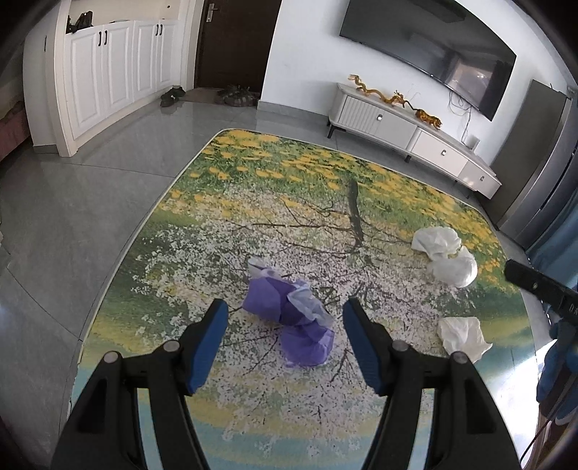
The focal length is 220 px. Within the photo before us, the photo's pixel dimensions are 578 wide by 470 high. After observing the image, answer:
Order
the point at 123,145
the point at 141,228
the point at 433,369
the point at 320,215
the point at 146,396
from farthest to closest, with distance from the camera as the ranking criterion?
the point at 123,145
the point at 320,215
the point at 141,228
the point at 146,396
the point at 433,369

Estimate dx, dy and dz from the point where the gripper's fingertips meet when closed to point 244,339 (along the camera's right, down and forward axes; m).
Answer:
(-0.028, 0.029, 0.006)

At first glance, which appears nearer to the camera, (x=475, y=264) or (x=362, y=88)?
(x=475, y=264)

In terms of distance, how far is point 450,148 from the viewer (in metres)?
1.309

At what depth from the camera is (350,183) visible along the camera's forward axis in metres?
0.286

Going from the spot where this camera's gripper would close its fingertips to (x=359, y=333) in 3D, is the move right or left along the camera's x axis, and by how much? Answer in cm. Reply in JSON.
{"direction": "right", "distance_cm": 3.3}

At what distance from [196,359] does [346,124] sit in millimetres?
1669

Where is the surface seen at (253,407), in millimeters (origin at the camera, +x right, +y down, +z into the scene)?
(-20, 100, 108)

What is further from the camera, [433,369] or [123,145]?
[123,145]

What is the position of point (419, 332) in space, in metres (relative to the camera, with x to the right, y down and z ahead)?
(0.120, 0.080, 0.162)

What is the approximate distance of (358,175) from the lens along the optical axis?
30.6 cm

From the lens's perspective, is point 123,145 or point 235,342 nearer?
point 235,342

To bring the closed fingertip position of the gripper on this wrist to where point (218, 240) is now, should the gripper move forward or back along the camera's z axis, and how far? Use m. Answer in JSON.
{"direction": "forward", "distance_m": 0.052}

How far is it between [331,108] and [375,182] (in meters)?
1.642

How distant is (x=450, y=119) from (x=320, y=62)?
1.251 m

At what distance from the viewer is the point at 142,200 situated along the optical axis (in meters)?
0.816

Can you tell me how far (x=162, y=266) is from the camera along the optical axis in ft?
0.509

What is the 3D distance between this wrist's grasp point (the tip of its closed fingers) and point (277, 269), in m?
0.049

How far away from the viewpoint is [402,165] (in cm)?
154.0

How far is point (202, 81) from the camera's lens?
6.288ft

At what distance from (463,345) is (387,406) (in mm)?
178

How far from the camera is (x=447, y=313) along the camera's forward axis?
18.0 centimetres

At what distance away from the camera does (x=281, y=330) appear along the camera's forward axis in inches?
5.21

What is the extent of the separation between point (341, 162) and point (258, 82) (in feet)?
7.352

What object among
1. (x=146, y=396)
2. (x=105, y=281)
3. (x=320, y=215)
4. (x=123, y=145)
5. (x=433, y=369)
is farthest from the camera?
(x=123, y=145)

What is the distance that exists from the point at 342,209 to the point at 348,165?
0.390ft

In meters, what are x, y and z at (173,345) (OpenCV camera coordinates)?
(-0.044, 0.039, 0.071)
